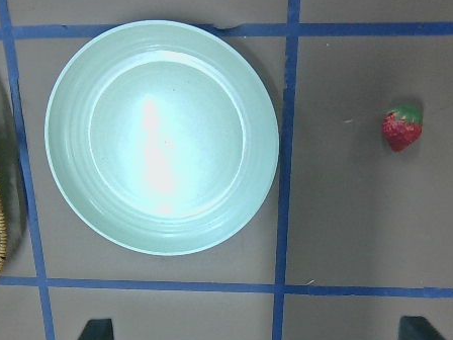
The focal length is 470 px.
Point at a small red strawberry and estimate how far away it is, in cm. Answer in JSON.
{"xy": [402, 121], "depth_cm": 37.4}
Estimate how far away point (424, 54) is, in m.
0.381
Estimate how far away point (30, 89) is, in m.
0.412
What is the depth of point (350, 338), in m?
0.477
